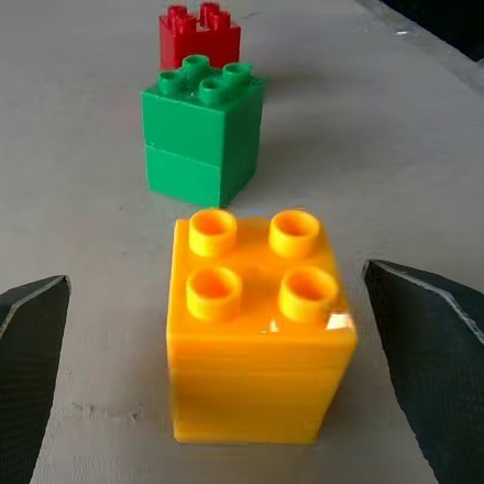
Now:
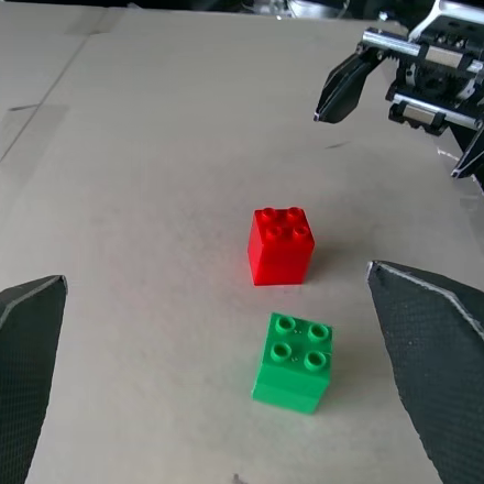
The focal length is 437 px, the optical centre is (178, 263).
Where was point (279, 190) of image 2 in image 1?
hidden
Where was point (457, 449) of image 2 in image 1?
on the gripper
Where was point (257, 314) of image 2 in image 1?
hidden
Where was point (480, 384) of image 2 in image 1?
on the gripper
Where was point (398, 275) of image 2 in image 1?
on the gripper
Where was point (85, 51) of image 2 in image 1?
out of view
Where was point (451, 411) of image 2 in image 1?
on the gripper
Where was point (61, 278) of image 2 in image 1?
on the gripper
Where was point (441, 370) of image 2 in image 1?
on the gripper
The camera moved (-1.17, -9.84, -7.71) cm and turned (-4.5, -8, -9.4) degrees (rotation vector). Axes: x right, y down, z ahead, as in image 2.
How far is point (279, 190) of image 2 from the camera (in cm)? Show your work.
In image 1: hidden, so can't triangulate
Depth: about 33.1 cm
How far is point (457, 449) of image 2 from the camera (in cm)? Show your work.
In image 1: it moves with the camera, so can't triangulate
Depth: about 7.1 cm
